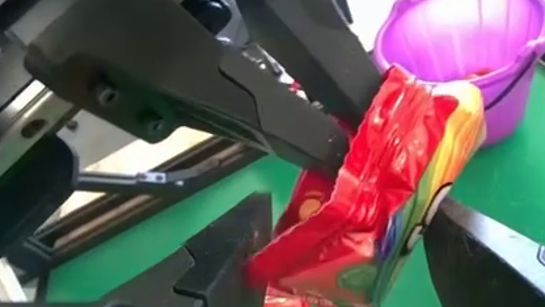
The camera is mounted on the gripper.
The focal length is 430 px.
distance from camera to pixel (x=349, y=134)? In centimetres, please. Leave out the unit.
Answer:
9.6
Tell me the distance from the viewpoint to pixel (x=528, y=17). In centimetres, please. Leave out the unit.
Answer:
39.0
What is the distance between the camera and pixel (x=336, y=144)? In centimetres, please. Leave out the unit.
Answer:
9.1
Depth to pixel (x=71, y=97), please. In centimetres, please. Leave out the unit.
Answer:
9.2
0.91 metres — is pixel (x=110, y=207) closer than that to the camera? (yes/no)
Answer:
Yes.
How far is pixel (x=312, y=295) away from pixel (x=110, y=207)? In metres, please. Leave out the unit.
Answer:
0.622
